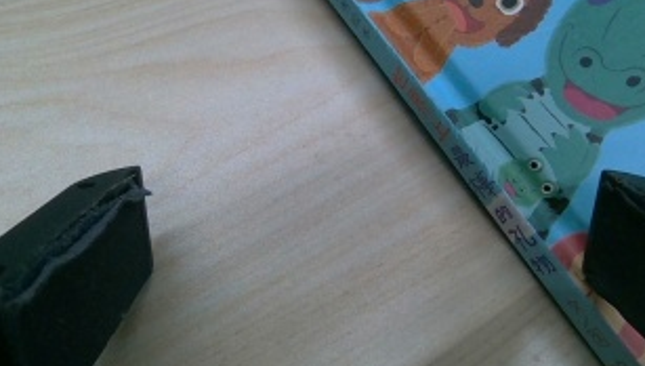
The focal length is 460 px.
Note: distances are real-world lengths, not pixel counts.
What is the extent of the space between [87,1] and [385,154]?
0.093 metres

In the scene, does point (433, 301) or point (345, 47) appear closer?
point (433, 301)

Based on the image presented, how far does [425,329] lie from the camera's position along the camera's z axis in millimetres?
98

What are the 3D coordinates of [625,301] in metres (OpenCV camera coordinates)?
(0.054, 0.021, 0.081)

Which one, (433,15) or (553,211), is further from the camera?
(433,15)

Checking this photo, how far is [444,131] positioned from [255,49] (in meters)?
0.056

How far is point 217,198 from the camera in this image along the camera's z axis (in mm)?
105

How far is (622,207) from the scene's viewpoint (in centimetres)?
8.0

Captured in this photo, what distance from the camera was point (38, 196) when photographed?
100mm

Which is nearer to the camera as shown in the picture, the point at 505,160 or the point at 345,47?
the point at 505,160

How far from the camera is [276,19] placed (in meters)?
0.130

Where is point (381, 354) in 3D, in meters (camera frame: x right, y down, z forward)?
(0.012, 0.035, 0.094)

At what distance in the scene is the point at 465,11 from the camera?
4.68 inches

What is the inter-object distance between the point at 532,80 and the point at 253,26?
7.6cm

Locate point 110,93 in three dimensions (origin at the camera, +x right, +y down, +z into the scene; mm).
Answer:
(-53, -22, 113)

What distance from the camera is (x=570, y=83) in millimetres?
106

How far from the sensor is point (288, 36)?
0.420 feet

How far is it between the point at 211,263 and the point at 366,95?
5.9 centimetres

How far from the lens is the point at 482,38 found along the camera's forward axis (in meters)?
0.115

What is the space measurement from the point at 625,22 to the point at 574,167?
0.038 meters
